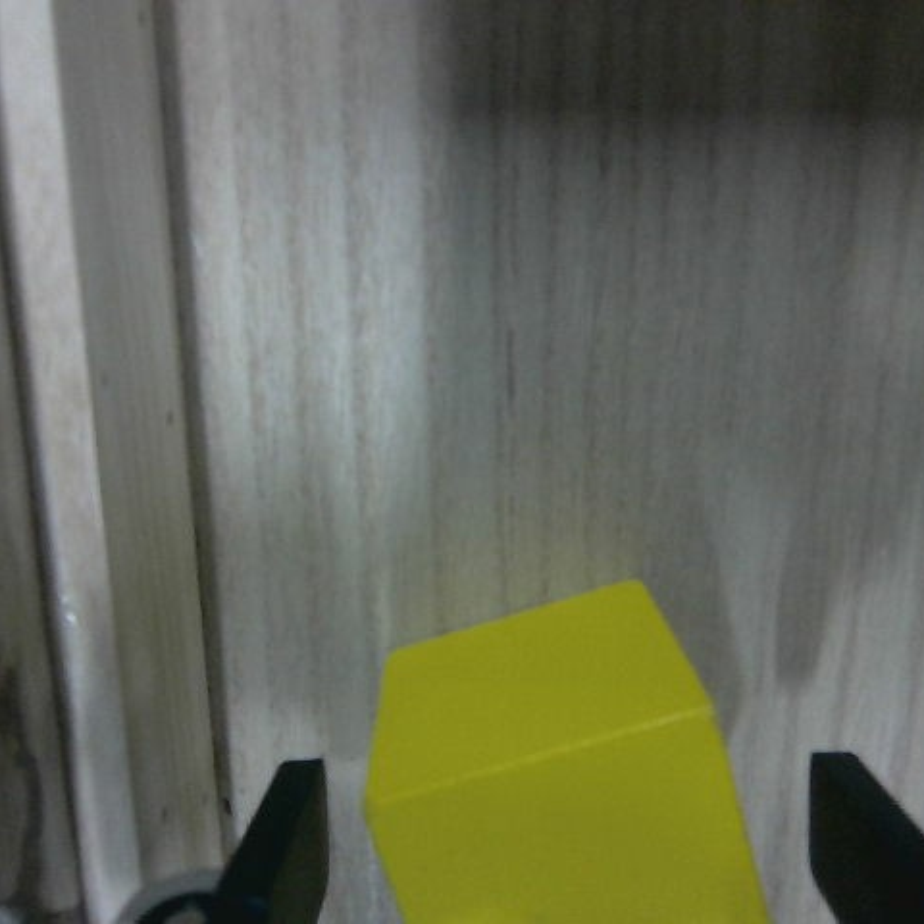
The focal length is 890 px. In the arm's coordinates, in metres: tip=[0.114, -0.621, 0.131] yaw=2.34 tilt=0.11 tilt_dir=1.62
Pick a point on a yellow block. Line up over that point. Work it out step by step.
Yellow block: pixel (551, 788)
Where the gripper would land: (563, 785)
Offset right in the picture ≈ -0.007 m
Offset up in the picture ≈ 0.022 m
Picture right, in the arm's axes = (cos(yaw), sin(yaw)) = (cos(2.34), sin(2.34)) = (-0.696, 0.718)
Picture up, in the arm's axes = (-sin(yaw), cos(yaw)) = (-0.718, -0.696)
Move = offset right × picture right + offset up × picture up = -0.007 × (-0.696, 0.718) + 0.022 × (-0.718, -0.696) = (-0.011, -0.020) m
Target = tip + move = (0.114, -0.621) + (-0.011, -0.020) = (0.103, -0.641) m
Distance to move = √((-0.011)² + (-0.020)²) = 0.023 m
Lined up already (within 0.02 m)? 0.023 ≥ 0.02, so no
